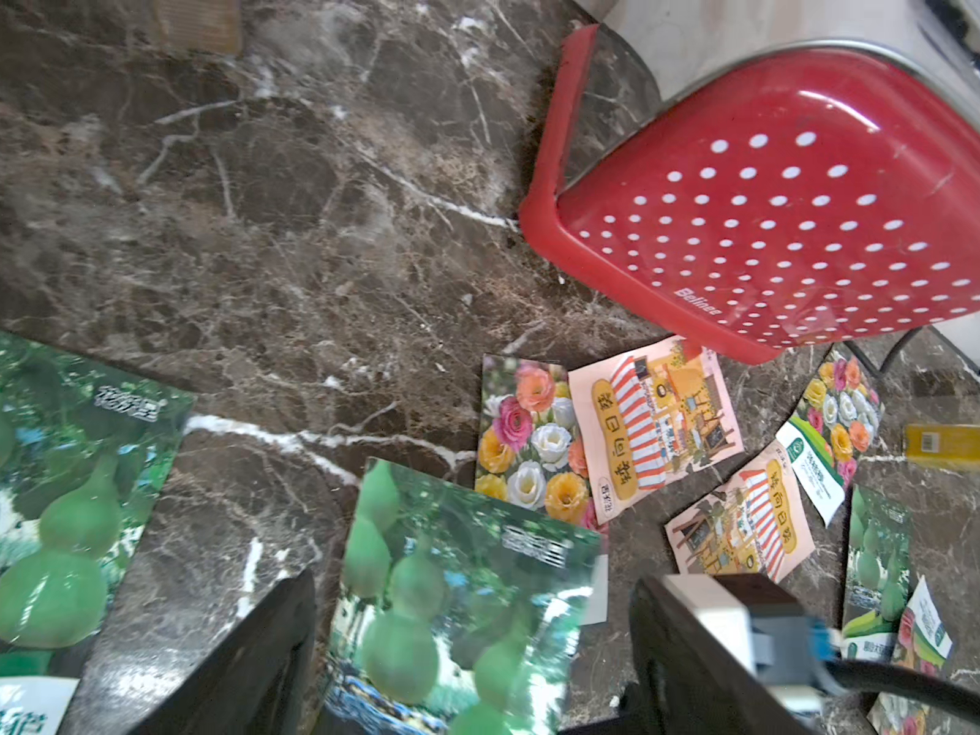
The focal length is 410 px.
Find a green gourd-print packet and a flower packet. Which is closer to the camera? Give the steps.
Green gourd-print packet: at (33, 440), depth: about 19.2 cm
Flower packet: at (658, 424), depth: about 34.3 cm
Depths: 19.2 < 34.3
Answer: green gourd-print packet
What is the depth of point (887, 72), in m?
0.158
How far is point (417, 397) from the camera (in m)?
0.269
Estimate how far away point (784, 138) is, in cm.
17.7
